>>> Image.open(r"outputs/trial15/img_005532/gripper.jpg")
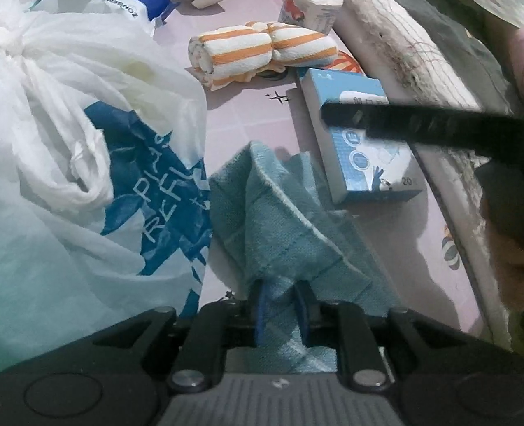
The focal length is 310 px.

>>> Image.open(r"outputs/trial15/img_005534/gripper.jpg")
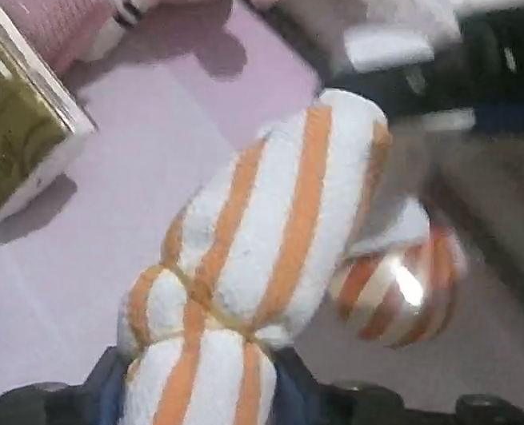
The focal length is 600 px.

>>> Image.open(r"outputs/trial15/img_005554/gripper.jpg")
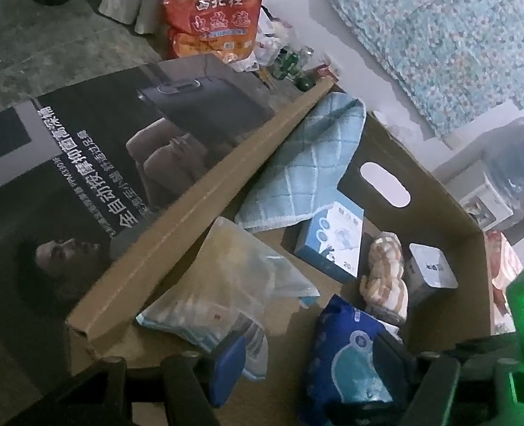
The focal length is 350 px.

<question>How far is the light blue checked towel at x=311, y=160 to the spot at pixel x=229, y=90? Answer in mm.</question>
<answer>about 296 mm</answer>
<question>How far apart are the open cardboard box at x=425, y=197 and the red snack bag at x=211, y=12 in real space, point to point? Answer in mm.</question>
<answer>about 1133 mm</answer>
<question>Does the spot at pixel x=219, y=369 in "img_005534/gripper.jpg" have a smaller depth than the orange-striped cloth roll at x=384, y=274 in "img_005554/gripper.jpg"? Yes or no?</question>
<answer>yes</answer>
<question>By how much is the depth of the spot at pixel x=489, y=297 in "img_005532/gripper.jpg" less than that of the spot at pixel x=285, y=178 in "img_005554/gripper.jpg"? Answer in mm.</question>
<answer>106 mm</answer>
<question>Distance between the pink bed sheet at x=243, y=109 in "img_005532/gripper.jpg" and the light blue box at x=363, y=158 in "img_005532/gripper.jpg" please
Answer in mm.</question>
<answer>about 93 mm</answer>
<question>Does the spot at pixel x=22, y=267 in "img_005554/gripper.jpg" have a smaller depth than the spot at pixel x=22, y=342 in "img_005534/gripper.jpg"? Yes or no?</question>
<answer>no</answer>
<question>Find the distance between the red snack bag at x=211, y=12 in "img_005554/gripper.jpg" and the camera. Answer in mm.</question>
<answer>about 1174 mm</answer>
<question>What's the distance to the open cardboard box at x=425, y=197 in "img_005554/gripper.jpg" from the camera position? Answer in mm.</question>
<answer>about 409 mm</answer>
